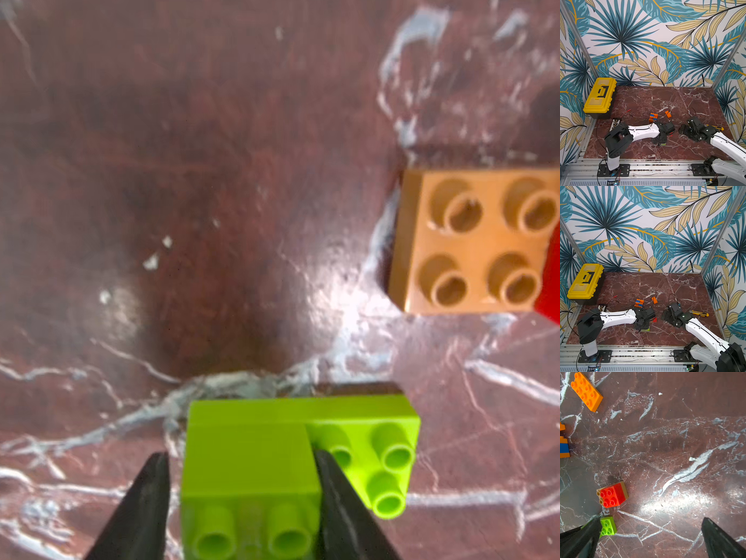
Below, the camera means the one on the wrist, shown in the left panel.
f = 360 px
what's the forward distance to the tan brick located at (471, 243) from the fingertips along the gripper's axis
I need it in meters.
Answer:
About 0.012 m along the axis.
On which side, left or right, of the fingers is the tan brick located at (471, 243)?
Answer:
The answer is right.
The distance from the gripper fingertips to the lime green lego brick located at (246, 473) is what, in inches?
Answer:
0.5 in, roughly.
